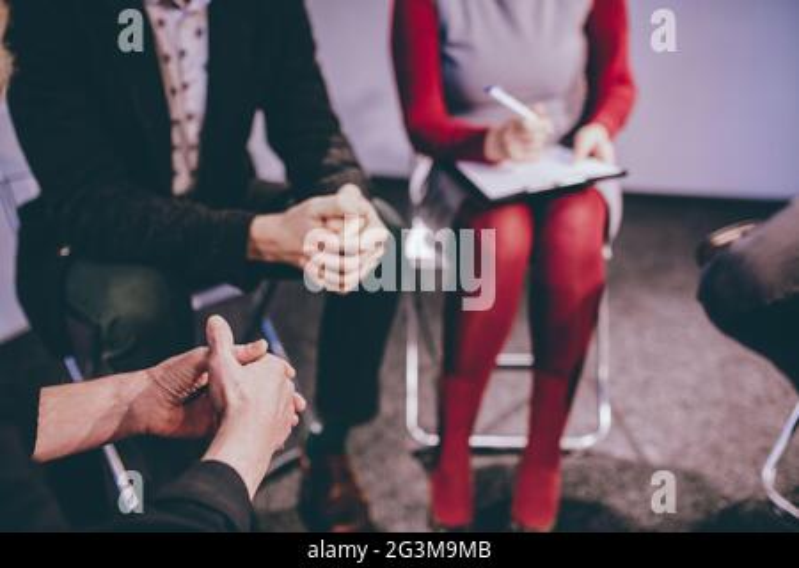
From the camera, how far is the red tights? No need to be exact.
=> 1.6 meters
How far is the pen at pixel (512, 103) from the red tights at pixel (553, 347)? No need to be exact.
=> 0.4 meters
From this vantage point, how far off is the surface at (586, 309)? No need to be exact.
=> 1.6 meters
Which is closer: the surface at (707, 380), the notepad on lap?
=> the notepad on lap
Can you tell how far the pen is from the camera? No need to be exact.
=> 1.6 meters
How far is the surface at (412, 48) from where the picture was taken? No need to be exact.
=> 1.7 meters
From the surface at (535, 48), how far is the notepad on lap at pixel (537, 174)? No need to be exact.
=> 0.3 meters
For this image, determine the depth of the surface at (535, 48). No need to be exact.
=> 1.8 meters
